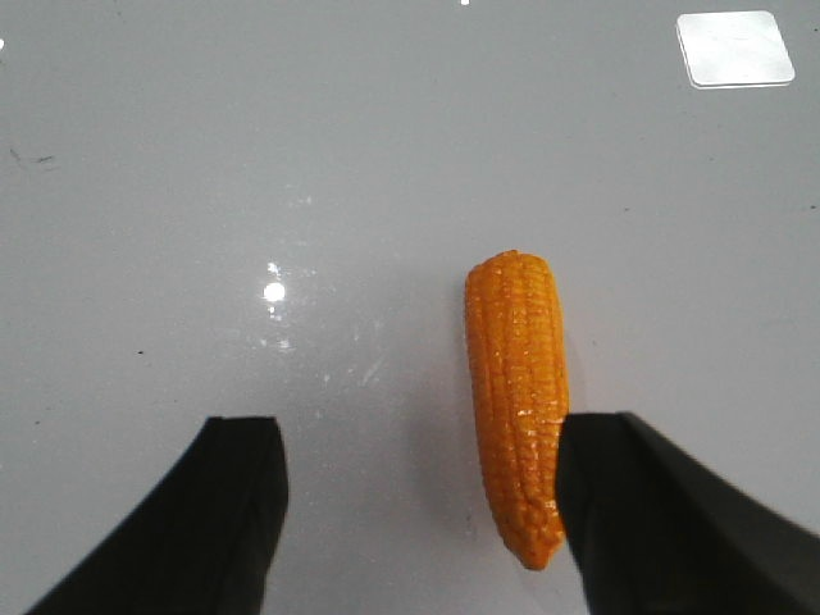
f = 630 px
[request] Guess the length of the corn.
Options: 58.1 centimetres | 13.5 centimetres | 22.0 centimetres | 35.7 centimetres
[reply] 13.5 centimetres
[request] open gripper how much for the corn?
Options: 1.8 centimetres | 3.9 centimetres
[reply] 3.9 centimetres
